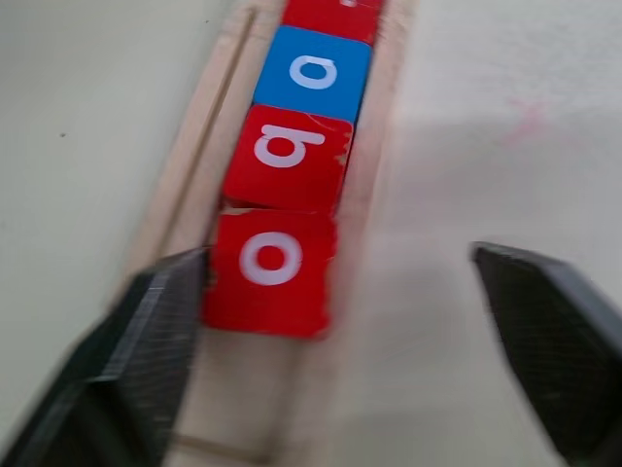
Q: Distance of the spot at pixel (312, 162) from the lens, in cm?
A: Roughly 11.3 cm.
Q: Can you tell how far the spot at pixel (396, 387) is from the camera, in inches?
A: It's 3.7 in away.
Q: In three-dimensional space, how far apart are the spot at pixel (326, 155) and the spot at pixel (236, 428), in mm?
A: Somewhere around 77 mm.
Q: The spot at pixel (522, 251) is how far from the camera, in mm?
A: About 86 mm.
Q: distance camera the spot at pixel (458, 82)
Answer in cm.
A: Somewhere near 13.0 cm.
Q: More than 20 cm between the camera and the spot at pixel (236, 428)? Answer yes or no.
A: No
